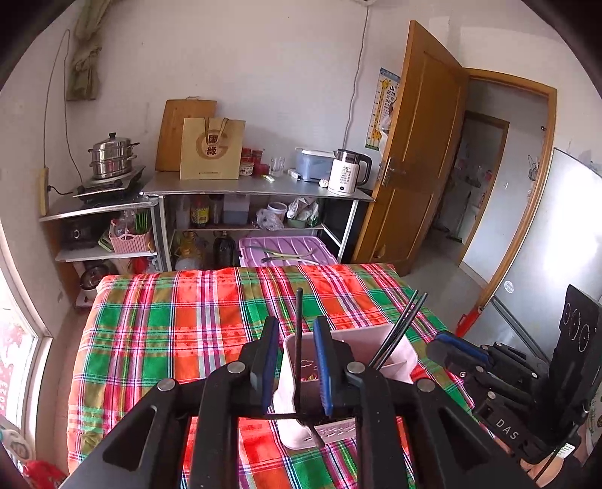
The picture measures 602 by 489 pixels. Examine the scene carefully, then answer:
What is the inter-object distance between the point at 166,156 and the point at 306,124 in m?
0.894

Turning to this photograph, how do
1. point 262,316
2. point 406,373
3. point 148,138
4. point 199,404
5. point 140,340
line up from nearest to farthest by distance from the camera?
point 199,404 < point 406,373 < point 140,340 < point 262,316 < point 148,138

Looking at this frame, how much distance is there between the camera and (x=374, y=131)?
1472 mm

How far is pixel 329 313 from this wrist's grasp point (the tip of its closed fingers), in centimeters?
34.5

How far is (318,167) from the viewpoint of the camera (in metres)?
1.276

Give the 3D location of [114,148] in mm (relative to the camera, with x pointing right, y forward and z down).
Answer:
(-874, 736, -551)

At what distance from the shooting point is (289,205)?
4.921ft

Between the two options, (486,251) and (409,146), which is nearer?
(409,146)

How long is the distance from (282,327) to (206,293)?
0.549ft

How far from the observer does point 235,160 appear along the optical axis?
1064mm

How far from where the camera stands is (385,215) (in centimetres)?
138.9

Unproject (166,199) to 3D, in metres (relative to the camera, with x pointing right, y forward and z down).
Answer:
(-0.629, 0.947, -0.304)

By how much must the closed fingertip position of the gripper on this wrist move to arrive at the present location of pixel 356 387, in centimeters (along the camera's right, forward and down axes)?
(2.0, -6.0, 0.8)

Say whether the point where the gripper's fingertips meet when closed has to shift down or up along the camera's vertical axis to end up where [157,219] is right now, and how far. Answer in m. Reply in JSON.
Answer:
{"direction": "up", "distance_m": 0.235}

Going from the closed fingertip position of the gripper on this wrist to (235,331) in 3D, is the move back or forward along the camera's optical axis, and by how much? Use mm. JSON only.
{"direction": "forward", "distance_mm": 248}

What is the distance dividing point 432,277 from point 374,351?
2254mm

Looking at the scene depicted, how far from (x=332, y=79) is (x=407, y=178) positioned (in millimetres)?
823

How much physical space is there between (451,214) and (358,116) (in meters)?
2.764

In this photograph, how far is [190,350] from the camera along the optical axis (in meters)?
0.326

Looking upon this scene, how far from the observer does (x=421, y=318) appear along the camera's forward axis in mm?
487

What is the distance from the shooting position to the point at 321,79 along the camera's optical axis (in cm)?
113.8

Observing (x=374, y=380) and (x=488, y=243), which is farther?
(x=488, y=243)

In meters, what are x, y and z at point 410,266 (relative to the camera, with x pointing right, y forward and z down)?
(1.032, 1.959, 0.024)

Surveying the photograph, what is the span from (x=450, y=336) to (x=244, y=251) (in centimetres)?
122.6

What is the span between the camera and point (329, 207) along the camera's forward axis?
5.185 feet

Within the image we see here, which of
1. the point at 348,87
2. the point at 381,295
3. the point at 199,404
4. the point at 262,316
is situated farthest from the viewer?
the point at 348,87
